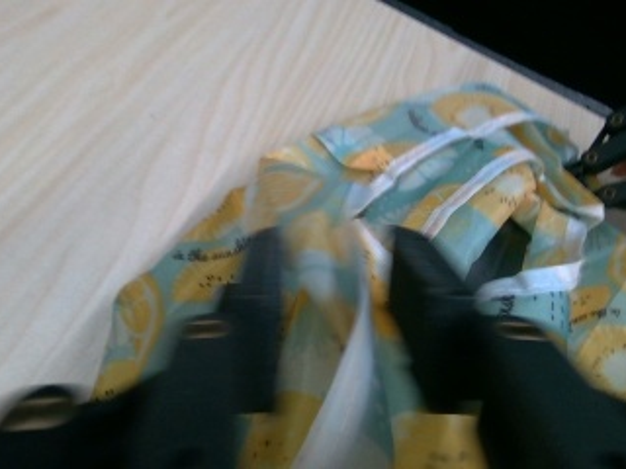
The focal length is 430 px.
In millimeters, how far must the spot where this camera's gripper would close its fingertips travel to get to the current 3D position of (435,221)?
115

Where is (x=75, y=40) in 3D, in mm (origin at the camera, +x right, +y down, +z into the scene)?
(-146, -120, 255)

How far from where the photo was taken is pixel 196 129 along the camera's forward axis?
0.25 m

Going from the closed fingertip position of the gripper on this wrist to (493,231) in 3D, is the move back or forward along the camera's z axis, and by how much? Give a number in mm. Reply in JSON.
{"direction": "forward", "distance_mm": 103}

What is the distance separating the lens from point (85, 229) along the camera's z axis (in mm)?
204

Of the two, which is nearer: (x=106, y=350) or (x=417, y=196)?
(x=106, y=350)

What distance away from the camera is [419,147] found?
0.25 metres

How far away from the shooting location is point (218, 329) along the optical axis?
6.9cm

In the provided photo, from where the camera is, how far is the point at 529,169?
238mm

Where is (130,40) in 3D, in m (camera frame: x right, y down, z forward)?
(-0.117, -0.124, 0.265)

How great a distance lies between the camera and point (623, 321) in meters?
0.22

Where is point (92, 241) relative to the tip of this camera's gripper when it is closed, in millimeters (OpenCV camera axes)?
(-113, -4, 88)

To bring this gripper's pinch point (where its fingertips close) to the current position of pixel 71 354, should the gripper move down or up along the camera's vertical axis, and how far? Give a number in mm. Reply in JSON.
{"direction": "down", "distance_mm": 44}

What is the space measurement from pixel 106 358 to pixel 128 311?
0.86 inches

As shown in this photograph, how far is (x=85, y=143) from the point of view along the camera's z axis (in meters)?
0.23

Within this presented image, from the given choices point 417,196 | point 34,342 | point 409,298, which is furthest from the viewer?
point 417,196

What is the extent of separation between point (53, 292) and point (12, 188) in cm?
6.0

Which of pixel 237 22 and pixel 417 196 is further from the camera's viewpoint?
pixel 237 22

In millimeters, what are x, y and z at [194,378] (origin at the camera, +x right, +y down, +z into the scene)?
(-16, 20, 58)

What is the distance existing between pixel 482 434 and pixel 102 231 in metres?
0.19

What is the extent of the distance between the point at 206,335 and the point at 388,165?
0.618ft

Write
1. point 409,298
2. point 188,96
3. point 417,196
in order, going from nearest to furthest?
point 409,298
point 417,196
point 188,96

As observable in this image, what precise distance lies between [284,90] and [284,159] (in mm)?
69

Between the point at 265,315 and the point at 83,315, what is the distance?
14.7 centimetres

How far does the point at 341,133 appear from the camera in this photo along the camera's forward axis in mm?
251

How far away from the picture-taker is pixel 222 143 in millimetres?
248

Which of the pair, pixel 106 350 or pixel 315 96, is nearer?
pixel 106 350
